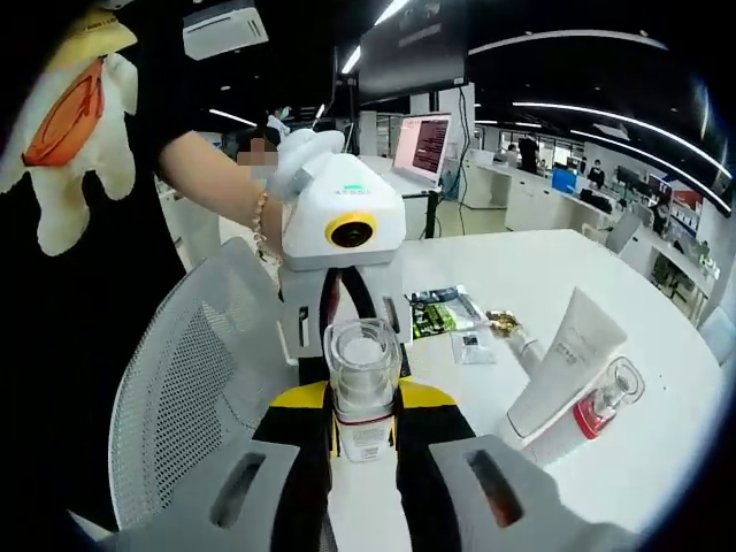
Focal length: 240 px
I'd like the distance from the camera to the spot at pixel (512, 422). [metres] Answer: Depth: 0.186 m.
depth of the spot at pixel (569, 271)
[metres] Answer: Close to 0.509 m.
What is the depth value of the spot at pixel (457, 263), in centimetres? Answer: I'd estimate 55.6 cm.
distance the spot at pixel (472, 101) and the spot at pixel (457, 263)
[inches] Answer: Close to 199.8 in.
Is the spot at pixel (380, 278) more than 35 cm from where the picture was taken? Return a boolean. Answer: False
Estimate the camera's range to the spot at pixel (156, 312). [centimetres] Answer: It's 16.7 cm away.
